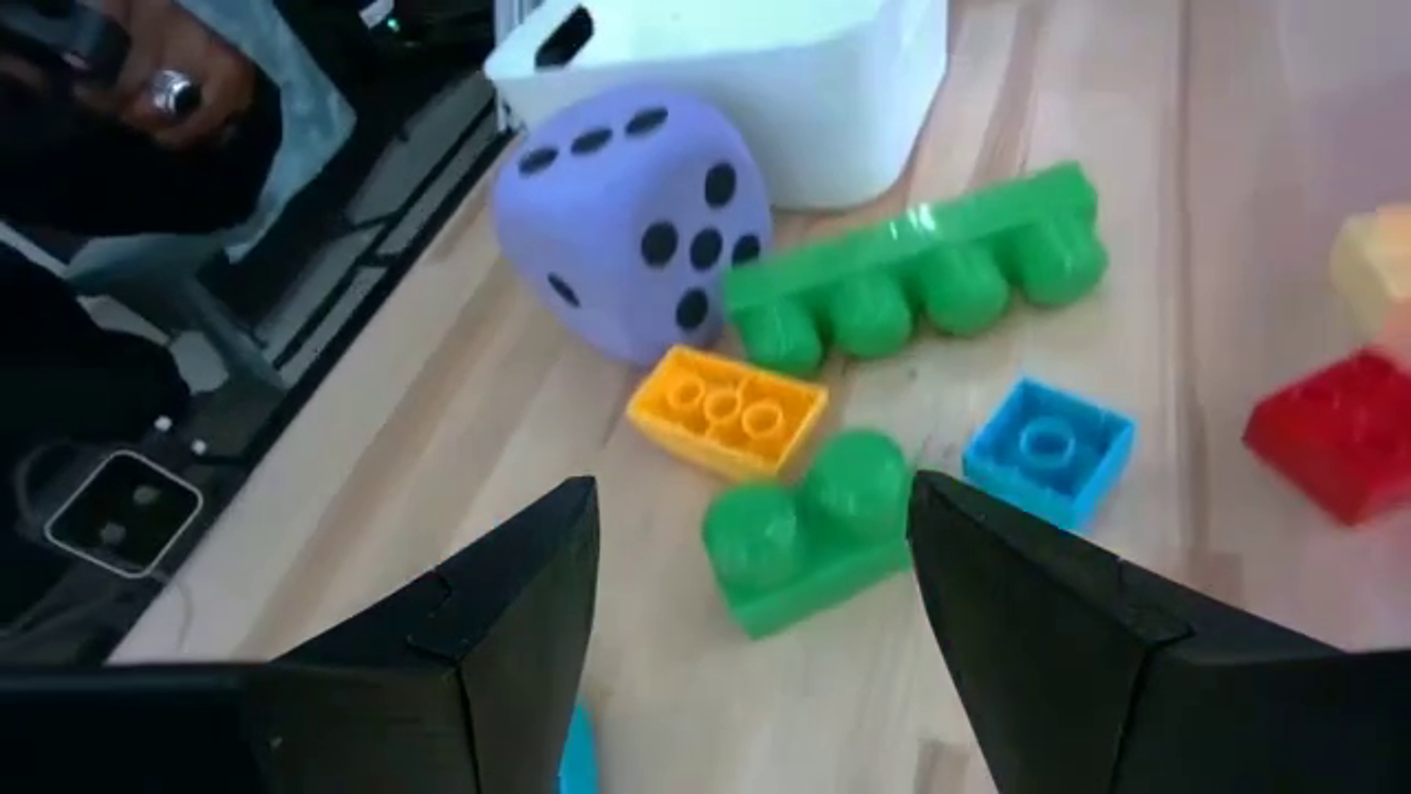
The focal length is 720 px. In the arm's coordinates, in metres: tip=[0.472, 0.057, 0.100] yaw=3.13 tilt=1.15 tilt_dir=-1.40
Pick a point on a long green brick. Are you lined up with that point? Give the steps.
Long green brick: pixel (916, 279)
Where the gripper would land if it went straight down: (893, 731)
Offset right in the picture ≈ 0.035 m
Offset up in the picture ≈ 0.132 m
Picture right, in the arm's axes = (cos(yaw), sin(yaw)) = (cos(3.13), sin(3.13)) = (-1.000, 0.012)
Picture up, in the arm's axes = (-sin(yaw), cos(yaw)) = (-0.012, -1.000)
Move = offset right · picture right + offset up · picture up = 0.035 · (-1.000, 0.012) + 0.132 · (-0.012, -1.000) = (-0.037, -0.132) m
Goal = tip + move = (0.472, 0.057) + (-0.037, -0.132) = (0.435, -0.075) m
Length of the move = √((-0.037)² + (-0.132)²) = 0.137 m
Lined up (within 0.02 m)? 0.137 ≥ 0.02, so no
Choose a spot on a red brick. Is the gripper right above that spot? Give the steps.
Red brick: pixel (1334, 431)
Where the gripper would land if it went straight down: (893, 731)
Offset right in the picture ≈ 0.116 m
Offset up in the picture ≈ 0.048 m
Picture right, in the arm's axes = (cos(yaw), sin(yaw)) = (cos(3.13), sin(3.13)) = (-1.000, 0.012)
Picture up, in the arm's axes = (-sin(yaw), cos(yaw)) = (-0.012, -1.000)
Move = offset right · picture right + offset up · picture up = 0.116 · (-1.000, 0.012) + 0.048 · (-0.012, -1.000) = (-0.117, -0.047) m
Goal = tip + move = (0.472, 0.057) + (-0.117, -0.047) = (0.355, 0.010) m
Length of the move = √((-0.117)² + (-0.047)²) = 0.126 m
Lined up (within 0.02 m)? 0.126 ≥ 0.02, so no
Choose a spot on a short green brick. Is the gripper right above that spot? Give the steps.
Short green brick: pixel (805, 530)
Where the gripper would land if it went straight down: (893, 731)
Offset right in the picture ≈ -0.010 m
Offset up in the picture ≈ 0.043 m
Picture right, in the arm's axes = (cos(yaw), sin(yaw)) = (cos(3.13), sin(3.13)) = (-1.000, 0.012)
Picture up, in the arm's axes = (-sin(yaw), cos(yaw)) = (-0.012, -1.000)
Move = offset right · picture right + offset up · picture up = -0.010 · (-1.000, 0.012) + 0.043 · (-0.012, -1.000) = (0.009, -0.043) m
Goal = tip + move = (0.472, 0.057) + (0.009, -0.043) = (0.481, 0.014) m
Length of the move = √(0.009² + (-0.043)²) = 0.044 m
Lined up (within 0.02 m)? 0.044 ≥ 0.02, so no
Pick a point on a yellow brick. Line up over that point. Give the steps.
Yellow brick: pixel (728, 413)
Where the gripper would land if it went straight down: (893, 731)
Offset right in the picture ≈ -0.034 m
Offset up in the picture ≈ 0.100 m
Picture right, in the arm's axes = (cos(yaw), sin(yaw)) = (cos(3.13), sin(3.13)) = (-1.000, 0.012)
Picture up, in the arm's axes = (-sin(yaw), cos(yaw)) = (-0.012, -1.000)
Move = offset right · picture right + offset up · picture up = -0.034 · (-1.000, 0.012) + 0.100 · (-0.012, -1.000) = (0.033, -0.100) m
Goal = tip + move = (0.472, 0.057) + (0.033, -0.100) = (0.505, -0.043) m
Length of the move = √(0.033² + (-0.100)²) = 0.105 m
Lined up before the move (within 0.02 m)? 0.105 ≥ 0.02, so no
